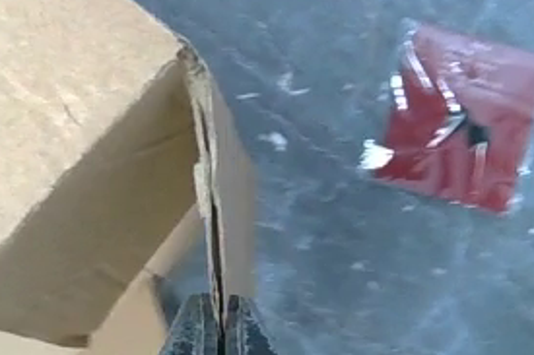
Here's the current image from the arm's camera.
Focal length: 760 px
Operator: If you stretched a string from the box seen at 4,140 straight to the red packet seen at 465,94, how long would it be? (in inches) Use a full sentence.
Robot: Going straight from the box seen at 4,140 to the red packet seen at 465,94 covers 9.3 inches.
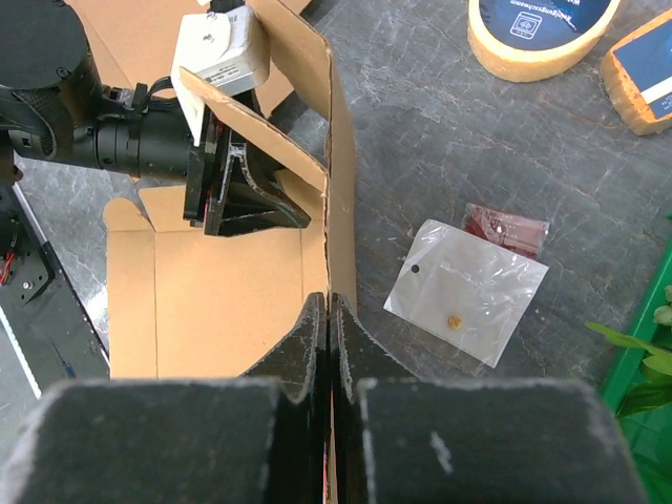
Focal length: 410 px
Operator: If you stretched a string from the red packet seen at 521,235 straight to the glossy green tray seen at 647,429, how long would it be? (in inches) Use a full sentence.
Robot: Going straight from the red packet seen at 521,235 to the glossy green tray seen at 647,429 covers 6.7 inches.
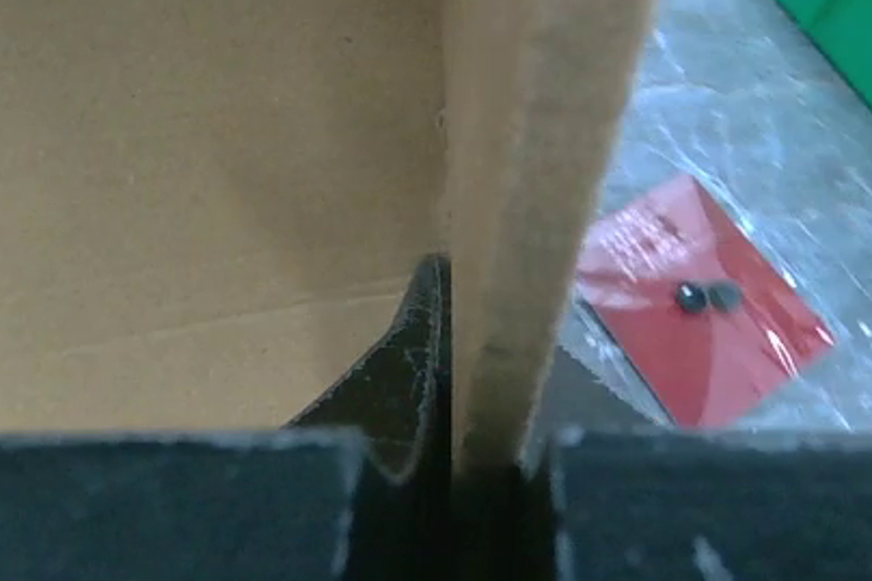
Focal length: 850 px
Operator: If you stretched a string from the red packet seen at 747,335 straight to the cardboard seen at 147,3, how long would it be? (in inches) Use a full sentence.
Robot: Going straight from the red packet seen at 747,335 to the cardboard seen at 147,3 covers 7.4 inches.
